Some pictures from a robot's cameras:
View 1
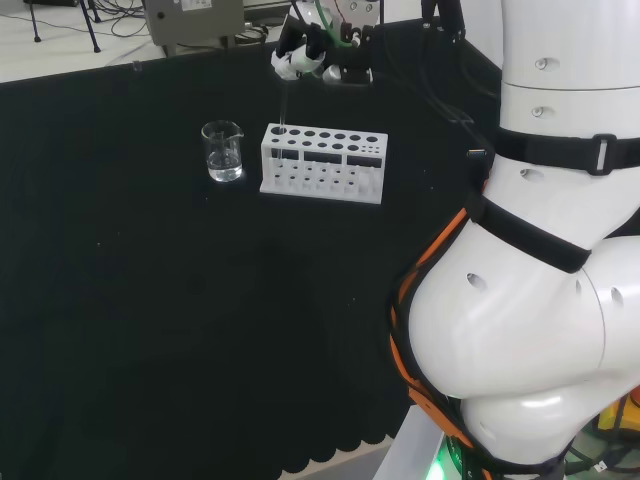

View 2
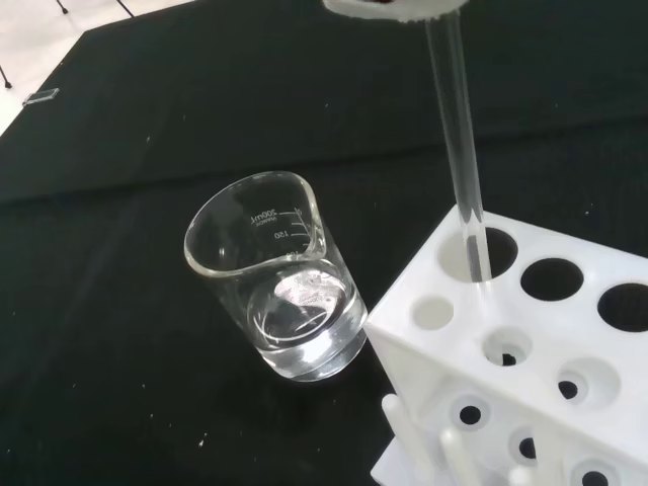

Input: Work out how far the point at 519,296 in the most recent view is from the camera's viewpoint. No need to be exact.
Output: Approx. 0.23 metres
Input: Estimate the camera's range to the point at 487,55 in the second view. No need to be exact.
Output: Approx. 0.49 metres
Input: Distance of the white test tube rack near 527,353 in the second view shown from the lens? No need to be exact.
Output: Approx. 0.21 metres
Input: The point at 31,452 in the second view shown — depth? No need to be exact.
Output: Approx. 0.37 metres
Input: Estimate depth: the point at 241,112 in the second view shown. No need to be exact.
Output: Approx. 0.56 metres
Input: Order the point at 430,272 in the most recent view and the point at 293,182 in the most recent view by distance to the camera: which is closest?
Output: The point at 430,272 in the most recent view
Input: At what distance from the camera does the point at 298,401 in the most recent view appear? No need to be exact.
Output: Approx. 0.33 metres
